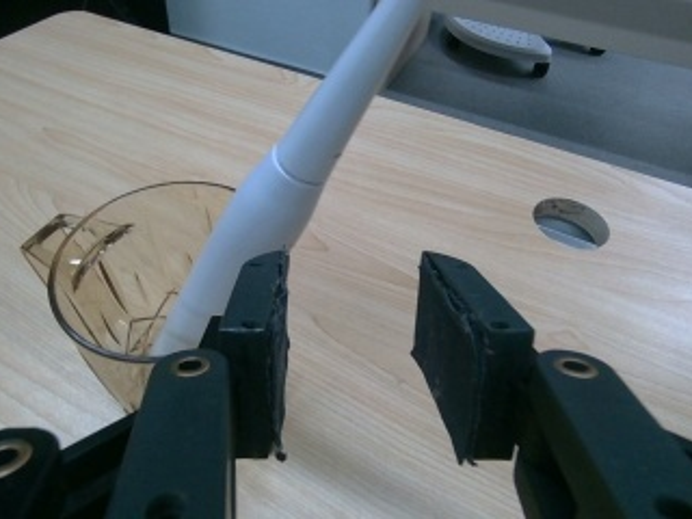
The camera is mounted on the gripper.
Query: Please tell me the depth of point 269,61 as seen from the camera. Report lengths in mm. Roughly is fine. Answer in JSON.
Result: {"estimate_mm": 1532}
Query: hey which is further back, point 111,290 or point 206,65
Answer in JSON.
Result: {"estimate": "point 206,65"}
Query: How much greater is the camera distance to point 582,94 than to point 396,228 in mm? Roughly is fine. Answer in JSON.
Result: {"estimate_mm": 1398}
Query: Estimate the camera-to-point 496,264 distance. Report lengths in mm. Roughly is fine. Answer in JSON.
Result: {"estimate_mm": 300}
